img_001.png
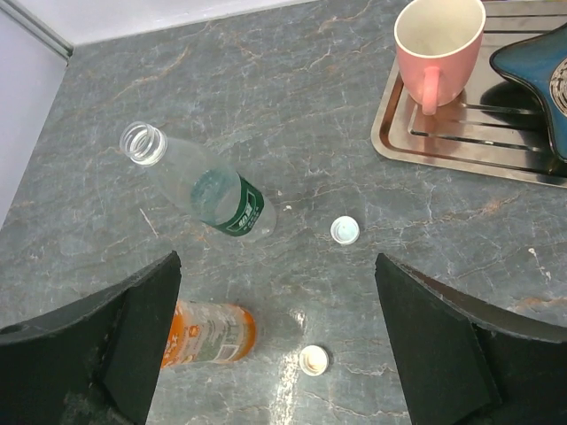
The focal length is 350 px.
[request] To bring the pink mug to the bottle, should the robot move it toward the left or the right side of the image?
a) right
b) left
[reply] b
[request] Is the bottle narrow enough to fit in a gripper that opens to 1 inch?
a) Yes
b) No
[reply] b
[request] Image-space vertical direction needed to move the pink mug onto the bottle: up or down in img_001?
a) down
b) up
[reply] a
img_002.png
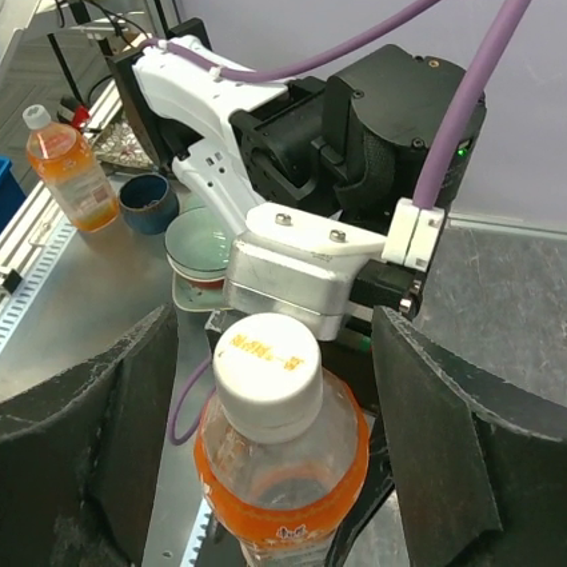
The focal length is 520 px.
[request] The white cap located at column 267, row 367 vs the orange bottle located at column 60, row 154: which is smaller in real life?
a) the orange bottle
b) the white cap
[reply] b
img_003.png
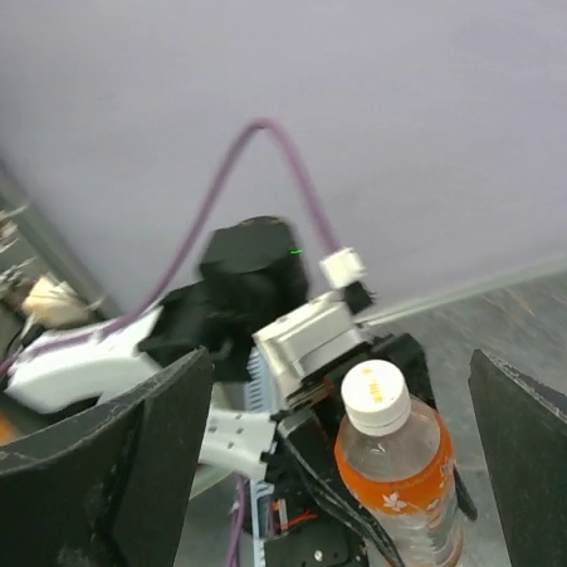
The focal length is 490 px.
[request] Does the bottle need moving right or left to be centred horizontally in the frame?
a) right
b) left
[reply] b
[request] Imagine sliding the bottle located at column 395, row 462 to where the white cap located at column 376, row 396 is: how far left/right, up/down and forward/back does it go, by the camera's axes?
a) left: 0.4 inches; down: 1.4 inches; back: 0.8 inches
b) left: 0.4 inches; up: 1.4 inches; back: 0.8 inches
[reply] b
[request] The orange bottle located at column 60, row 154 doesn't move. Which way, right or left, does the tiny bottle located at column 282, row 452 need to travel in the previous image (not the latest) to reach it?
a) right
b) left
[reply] b
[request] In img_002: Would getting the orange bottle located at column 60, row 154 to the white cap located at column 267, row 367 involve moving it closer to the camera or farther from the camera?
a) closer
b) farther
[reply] a
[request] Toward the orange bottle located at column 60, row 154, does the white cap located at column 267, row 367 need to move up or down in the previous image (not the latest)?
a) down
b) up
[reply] b
